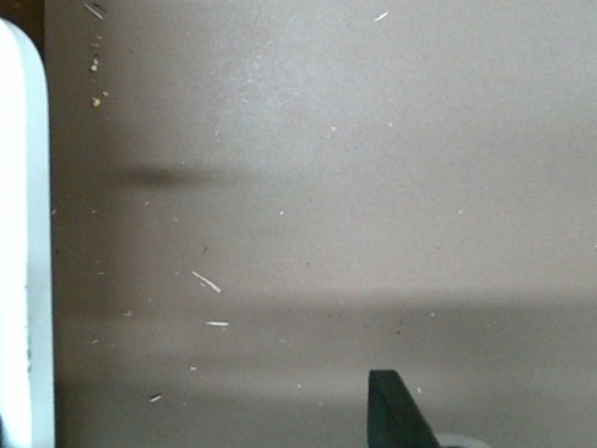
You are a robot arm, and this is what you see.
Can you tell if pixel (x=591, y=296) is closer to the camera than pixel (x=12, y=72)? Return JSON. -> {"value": false}
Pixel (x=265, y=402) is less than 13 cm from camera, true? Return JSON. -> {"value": false}
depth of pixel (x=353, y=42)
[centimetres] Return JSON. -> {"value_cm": 26.0}
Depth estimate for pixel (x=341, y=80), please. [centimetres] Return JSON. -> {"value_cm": 26.2}
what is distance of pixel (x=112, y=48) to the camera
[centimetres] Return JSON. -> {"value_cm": 26.4}
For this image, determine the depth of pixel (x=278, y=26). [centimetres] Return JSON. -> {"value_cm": 26.1}
